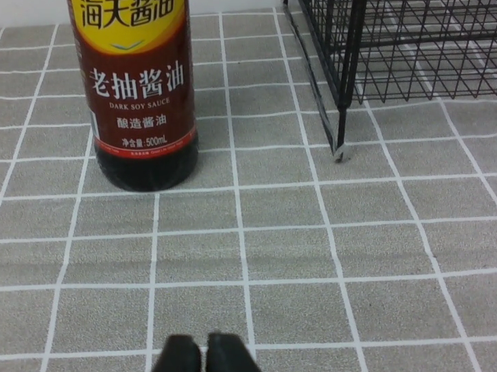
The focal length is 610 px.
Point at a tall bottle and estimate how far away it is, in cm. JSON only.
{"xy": [127, 7], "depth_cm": 28.8}
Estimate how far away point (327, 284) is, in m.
0.309
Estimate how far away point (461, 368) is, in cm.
26.9
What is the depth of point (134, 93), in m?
0.322
